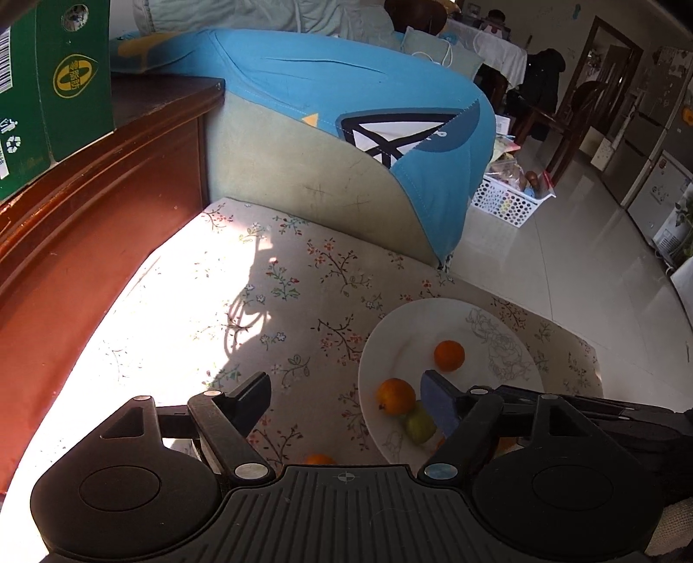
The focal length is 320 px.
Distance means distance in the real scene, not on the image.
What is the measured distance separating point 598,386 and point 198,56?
0.65 metres

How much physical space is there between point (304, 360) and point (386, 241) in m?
0.18

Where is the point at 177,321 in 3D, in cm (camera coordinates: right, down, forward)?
(-16.2, 2.2, 27.8)

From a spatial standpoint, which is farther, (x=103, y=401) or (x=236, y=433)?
(x=103, y=401)

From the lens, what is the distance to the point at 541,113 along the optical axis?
1.40m

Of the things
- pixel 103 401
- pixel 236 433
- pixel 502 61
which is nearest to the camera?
pixel 236 433

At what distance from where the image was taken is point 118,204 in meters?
0.23

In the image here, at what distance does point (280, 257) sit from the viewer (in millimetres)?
349

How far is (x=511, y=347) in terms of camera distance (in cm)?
32.3

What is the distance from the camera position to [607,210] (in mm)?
1844

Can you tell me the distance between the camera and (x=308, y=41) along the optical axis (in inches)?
9.55

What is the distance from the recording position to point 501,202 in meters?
1.12

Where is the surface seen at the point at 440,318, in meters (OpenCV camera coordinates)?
(0.097, 0.020, 0.328)

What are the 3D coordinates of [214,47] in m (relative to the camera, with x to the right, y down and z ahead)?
(-0.147, -0.277, 0.252)

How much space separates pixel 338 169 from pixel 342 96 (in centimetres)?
8.3

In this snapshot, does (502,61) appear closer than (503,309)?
No

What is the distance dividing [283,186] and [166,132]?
15.7cm

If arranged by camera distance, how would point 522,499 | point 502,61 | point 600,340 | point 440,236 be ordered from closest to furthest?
point 522,499
point 440,236
point 600,340
point 502,61

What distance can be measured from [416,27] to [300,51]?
1715mm

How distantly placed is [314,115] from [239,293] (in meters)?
0.20

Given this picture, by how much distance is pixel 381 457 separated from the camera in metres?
0.24

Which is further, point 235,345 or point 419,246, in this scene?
point 419,246

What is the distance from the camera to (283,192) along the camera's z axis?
1.214ft
